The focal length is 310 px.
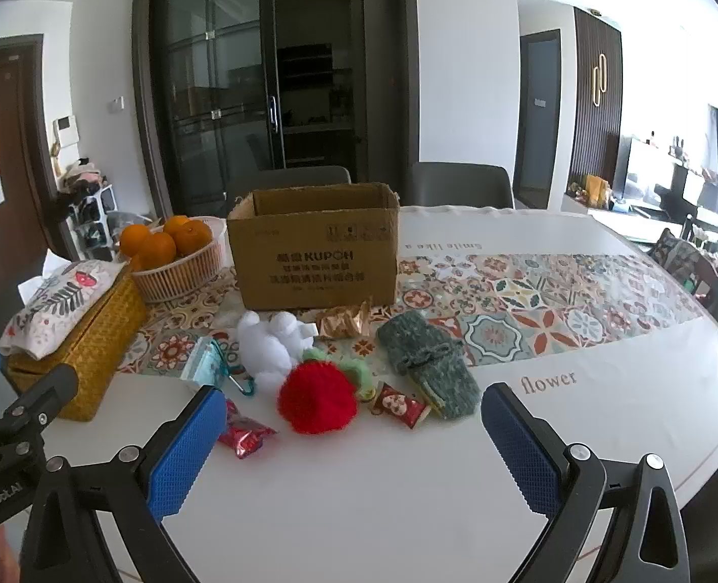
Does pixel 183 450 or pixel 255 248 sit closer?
pixel 183 450

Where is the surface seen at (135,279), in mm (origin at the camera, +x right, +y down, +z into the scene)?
(-392, -23, 445)

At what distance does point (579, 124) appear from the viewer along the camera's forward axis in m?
2.008

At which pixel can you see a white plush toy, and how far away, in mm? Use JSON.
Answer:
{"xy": [270, 347], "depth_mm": 332}

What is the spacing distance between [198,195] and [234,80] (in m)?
0.735

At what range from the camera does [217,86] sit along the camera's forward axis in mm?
1317

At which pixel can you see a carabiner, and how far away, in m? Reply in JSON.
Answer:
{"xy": [245, 388], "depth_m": 0.342}

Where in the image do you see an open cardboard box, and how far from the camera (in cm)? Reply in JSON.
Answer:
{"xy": [316, 251], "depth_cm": 40.9}

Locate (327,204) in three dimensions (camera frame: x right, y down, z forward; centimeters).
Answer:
(-5.3, -14.8, 51.8)

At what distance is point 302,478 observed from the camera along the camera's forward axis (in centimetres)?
25.2

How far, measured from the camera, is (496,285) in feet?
1.682

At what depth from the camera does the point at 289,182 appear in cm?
83.0

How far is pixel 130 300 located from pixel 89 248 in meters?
1.701

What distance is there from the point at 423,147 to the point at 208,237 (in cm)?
134.5

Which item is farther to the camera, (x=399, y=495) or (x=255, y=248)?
(x=255, y=248)

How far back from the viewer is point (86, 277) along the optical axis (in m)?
0.316

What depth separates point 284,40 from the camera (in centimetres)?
133.6

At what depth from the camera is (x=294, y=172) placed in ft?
2.711

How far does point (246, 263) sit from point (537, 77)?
3586mm

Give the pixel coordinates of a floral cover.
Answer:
(62, 307)

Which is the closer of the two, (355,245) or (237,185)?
(355,245)
